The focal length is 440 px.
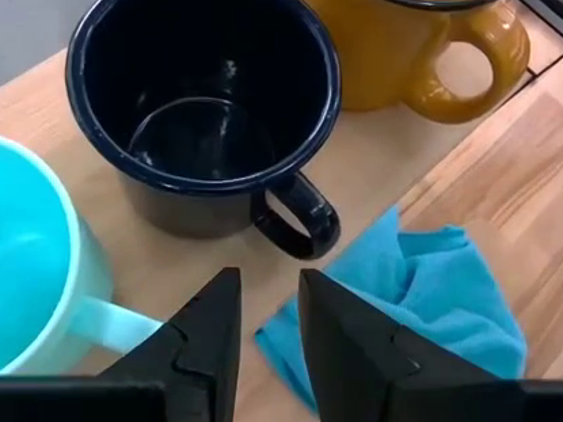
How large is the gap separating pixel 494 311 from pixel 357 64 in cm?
25.1

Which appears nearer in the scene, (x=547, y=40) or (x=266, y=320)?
(x=266, y=320)

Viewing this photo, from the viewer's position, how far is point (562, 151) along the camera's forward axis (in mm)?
477

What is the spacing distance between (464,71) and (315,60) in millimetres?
157

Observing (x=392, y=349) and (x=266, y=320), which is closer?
(x=392, y=349)

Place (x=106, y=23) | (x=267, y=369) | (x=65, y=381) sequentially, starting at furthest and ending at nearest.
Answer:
(x=267, y=369)
(x=106, y=23)
(x=65, y=381)

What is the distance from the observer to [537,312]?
0.413m

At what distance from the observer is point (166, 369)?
0.058m

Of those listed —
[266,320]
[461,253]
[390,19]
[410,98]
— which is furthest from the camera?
[461,253]

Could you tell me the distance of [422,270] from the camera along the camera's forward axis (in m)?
0.377

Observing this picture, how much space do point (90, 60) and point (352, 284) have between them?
262 mm

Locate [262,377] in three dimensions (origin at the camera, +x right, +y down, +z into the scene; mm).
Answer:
(-16, 132, 347)

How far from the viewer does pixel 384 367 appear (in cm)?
6.3

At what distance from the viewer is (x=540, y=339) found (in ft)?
1.329

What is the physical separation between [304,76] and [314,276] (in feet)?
0.373

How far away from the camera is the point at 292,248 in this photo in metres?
0.211

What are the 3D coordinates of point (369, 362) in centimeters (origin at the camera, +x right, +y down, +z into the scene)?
(1.3, 2.2, 6.5)

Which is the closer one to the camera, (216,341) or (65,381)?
(65,381)

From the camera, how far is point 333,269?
0.362 meters

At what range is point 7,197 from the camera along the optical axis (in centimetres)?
17.2

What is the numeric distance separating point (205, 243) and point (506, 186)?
13.45 inches

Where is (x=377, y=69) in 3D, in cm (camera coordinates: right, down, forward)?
(5.0, -7.4, 23.7)

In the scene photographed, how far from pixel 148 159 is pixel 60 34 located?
1.191 metres
